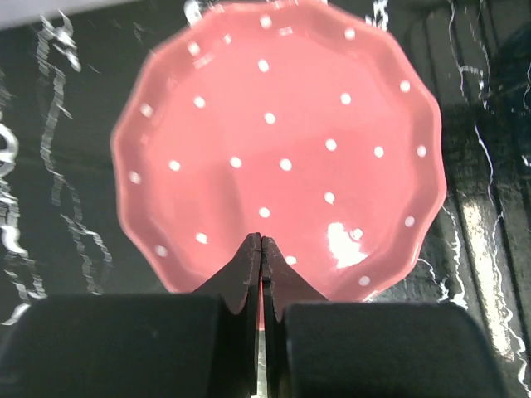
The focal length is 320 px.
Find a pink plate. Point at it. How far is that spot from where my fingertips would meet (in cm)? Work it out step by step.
Where the fingertips would meet: pixel (262, 244), depth ~ 14.9 cm
Pink plate: pixel (283, 120), depth ~ 20.3 cm
Ahead = object depth - fingertip depth = 20.3 - 14.9 = 5.4 cm
Right of the fingertips ~ 1.2 cm
Down from the fingertips ~ -7.0 cm
Straight-line distance = sqrt(ahead**2 + right**2 + down**2) = sqrt(5.4**2 + 1.2**2 + (-7.0)**2) = 8.9 cm
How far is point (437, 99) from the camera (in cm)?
21.2
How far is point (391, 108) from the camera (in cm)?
20.1
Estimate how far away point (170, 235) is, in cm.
20.3
